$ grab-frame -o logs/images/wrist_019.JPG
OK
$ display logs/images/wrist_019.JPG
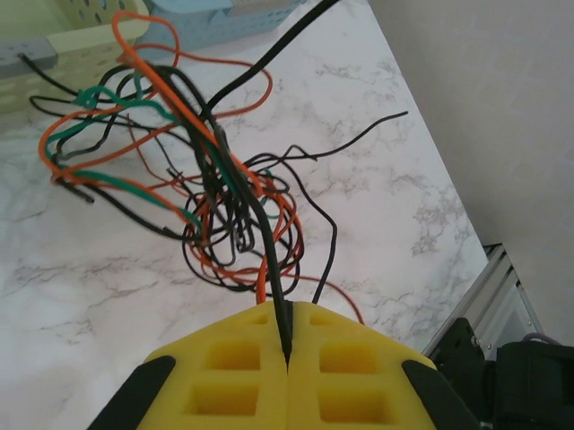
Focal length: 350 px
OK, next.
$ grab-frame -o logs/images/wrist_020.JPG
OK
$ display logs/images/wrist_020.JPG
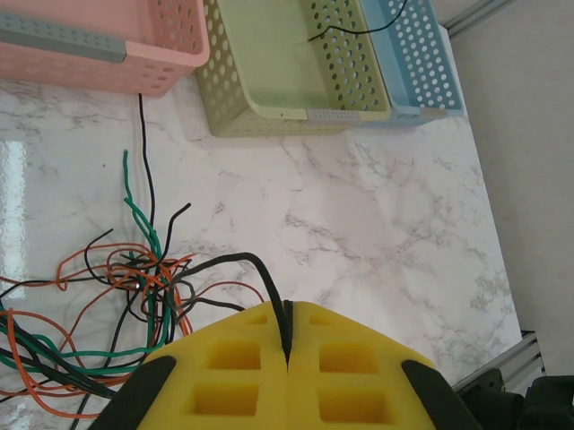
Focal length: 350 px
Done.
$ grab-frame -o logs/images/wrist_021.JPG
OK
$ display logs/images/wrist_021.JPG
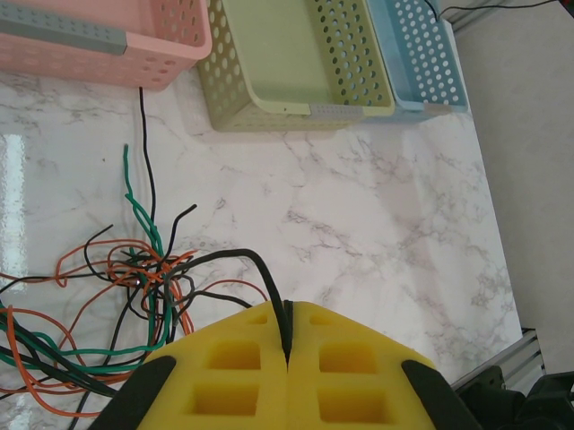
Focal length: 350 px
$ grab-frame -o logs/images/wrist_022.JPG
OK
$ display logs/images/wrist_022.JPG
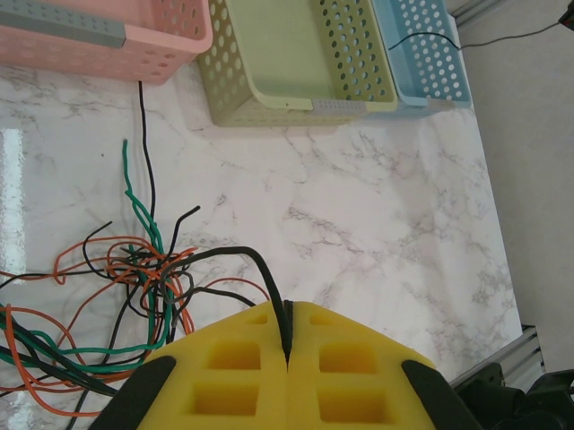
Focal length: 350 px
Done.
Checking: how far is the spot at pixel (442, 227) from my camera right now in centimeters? 57.8
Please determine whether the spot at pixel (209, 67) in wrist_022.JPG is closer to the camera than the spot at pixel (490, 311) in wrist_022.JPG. yes
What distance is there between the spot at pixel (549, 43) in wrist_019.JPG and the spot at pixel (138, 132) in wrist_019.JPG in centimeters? 54.6
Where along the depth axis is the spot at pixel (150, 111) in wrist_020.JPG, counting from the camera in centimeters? 32.1
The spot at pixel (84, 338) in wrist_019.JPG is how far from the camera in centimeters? 22.3
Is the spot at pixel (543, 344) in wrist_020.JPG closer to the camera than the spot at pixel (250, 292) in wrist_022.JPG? no
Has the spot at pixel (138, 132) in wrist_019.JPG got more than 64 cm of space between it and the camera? no
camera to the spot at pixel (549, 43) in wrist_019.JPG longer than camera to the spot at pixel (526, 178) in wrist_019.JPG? no
